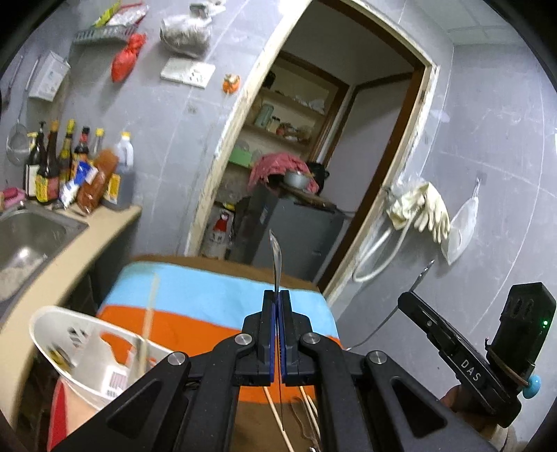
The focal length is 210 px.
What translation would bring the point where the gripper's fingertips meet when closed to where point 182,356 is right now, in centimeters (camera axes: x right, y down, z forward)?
(-3.4, 0.7, -6.5)

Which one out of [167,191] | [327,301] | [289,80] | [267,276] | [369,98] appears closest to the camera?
[267,276]

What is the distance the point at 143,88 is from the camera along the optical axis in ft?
1.564

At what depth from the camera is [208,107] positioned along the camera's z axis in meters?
0.573

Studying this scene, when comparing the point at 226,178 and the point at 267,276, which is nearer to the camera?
the point at 267,276

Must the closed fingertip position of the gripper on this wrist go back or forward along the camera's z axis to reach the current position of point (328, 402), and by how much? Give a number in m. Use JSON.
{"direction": "back", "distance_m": 0.083}

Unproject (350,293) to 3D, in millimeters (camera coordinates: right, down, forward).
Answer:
(393, 271, 1058)

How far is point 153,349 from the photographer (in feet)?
0.555

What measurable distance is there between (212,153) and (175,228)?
0.306m

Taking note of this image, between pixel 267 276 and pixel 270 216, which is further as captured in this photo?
pixel 270 216

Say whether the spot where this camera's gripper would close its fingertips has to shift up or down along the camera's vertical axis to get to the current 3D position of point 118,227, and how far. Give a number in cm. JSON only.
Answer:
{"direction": "up", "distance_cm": 7.6}

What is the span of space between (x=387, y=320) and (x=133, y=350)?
951mm

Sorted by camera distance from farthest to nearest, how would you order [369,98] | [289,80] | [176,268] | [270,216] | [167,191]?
[289,80]
[369,98]
[270,216]
[167,191]
[176,268]

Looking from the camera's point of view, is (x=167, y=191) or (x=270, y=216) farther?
(x=270, y=216)

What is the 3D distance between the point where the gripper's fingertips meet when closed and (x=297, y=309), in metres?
0.402

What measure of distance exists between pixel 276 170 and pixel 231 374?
1.747 meters

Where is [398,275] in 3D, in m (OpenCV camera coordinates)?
(0.549, 0.146, 0.836)

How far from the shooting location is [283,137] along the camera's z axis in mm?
1858

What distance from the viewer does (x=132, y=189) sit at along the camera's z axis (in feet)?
1.926

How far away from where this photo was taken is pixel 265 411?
24.9 centimetres

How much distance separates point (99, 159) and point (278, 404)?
31.54 inches

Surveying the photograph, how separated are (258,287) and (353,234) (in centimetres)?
66.9

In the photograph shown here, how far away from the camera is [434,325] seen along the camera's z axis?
13.0 centimetres

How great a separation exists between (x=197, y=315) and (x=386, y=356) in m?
0.364

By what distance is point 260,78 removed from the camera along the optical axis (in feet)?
1.885

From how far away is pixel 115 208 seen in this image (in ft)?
1.806

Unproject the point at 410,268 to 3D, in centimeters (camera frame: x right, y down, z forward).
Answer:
(58.1, 11.2, 78.2)
